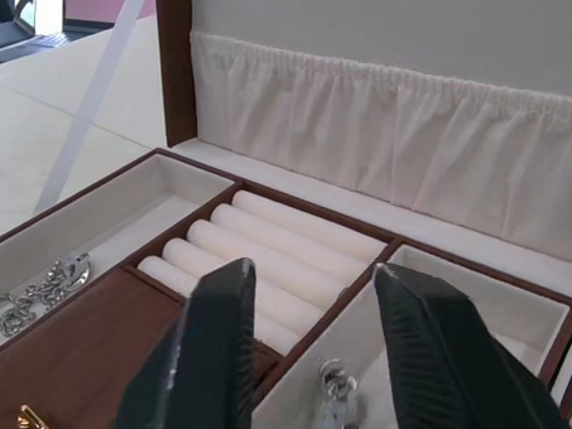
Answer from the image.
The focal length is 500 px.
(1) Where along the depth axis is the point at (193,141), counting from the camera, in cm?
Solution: 28.8cm
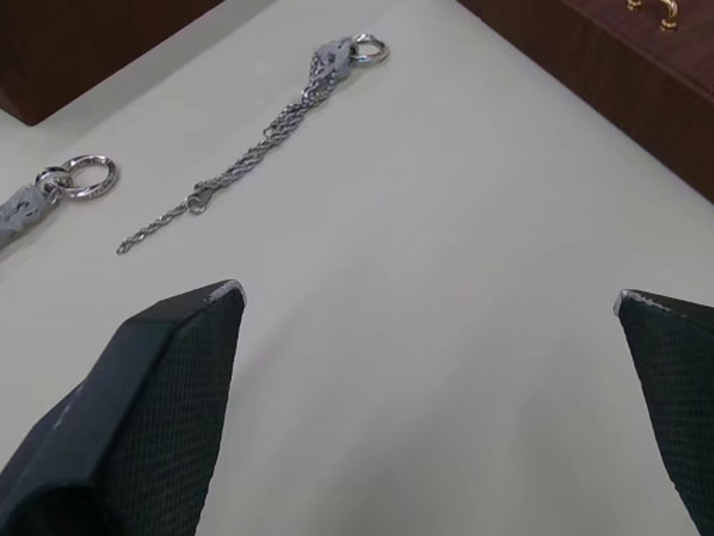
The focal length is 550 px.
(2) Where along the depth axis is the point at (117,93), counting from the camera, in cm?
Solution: 22.0cm
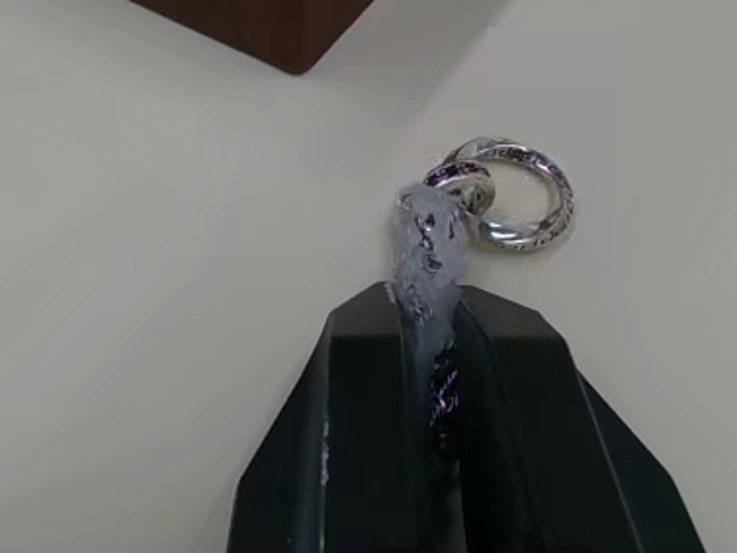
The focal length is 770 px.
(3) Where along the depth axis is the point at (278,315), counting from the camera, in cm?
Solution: 10.3cm
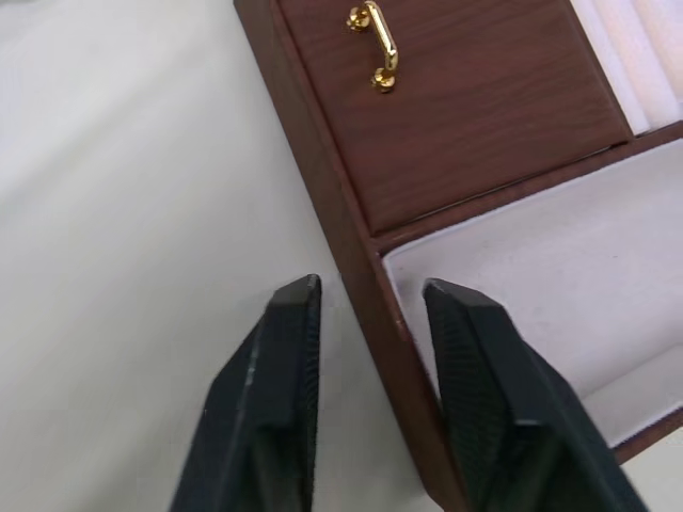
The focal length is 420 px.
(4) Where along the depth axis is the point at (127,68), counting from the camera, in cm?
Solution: 11.2cm
